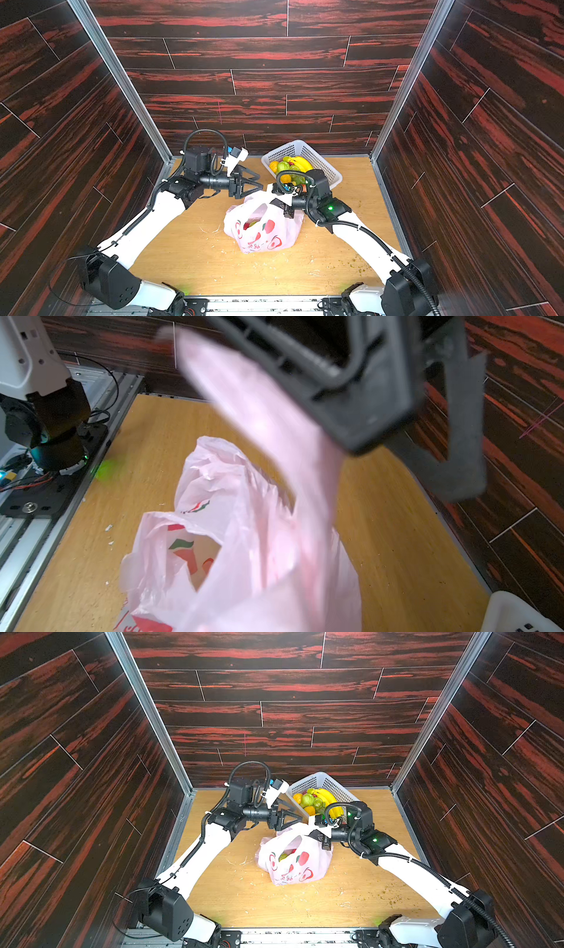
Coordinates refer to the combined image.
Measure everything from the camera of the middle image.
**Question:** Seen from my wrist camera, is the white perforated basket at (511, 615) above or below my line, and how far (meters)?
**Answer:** 0.244 metres down

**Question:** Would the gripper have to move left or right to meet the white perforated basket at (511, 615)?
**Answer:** right

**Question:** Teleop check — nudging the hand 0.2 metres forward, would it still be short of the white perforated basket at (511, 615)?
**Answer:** nope

